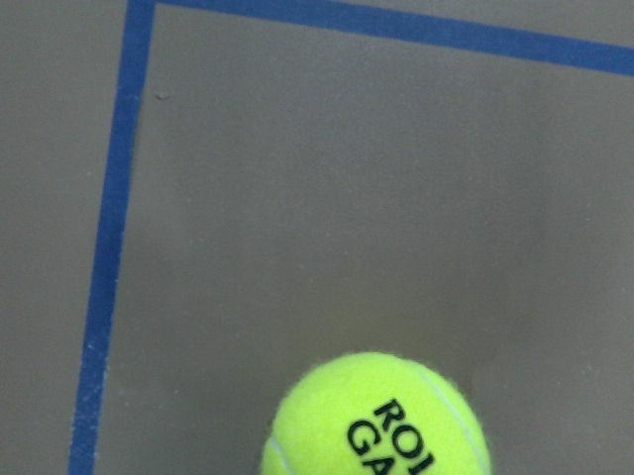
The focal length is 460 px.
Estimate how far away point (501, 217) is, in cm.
17.1
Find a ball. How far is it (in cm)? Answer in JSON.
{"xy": [369, 413], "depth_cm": 12.1}
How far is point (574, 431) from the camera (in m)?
0.179
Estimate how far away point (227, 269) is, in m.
0.172
